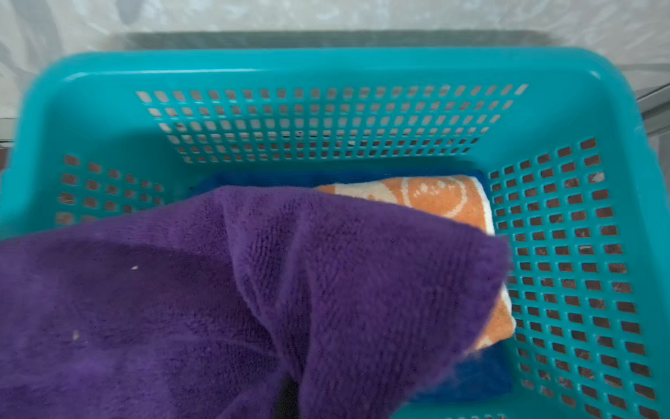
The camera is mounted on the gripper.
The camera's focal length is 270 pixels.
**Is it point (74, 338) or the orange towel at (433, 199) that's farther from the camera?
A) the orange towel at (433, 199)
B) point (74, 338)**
A)

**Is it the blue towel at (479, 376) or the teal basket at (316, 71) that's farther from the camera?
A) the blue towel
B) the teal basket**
A)

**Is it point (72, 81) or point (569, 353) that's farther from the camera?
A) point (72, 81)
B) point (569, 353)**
B)

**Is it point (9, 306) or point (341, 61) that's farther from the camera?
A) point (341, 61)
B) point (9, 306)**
A)

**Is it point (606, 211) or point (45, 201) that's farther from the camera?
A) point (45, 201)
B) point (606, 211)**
B)

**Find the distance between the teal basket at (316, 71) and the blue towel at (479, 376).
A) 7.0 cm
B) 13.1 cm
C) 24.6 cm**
C)

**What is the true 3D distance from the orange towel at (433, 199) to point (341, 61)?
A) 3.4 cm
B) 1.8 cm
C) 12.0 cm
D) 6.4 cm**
C)

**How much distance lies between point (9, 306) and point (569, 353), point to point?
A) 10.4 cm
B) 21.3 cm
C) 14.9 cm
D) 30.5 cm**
D)

